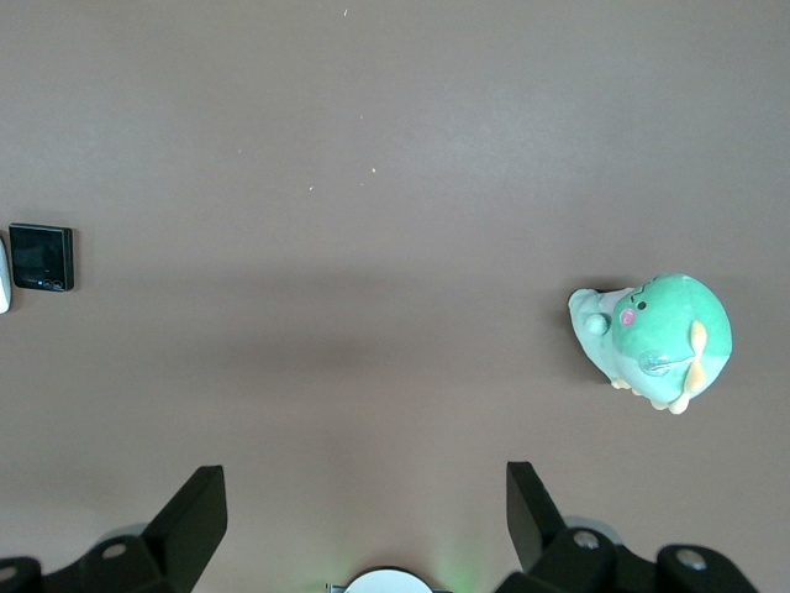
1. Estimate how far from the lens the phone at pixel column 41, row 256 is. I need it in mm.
I'd estimate 610 mm.
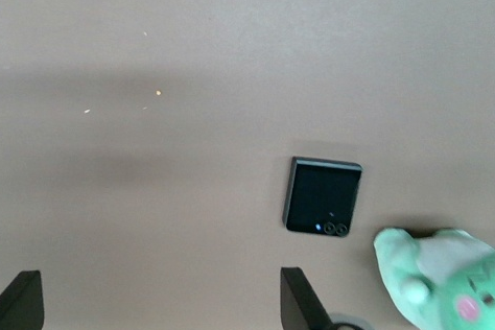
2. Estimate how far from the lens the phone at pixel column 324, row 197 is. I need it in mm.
I'd estimate 436 mm.
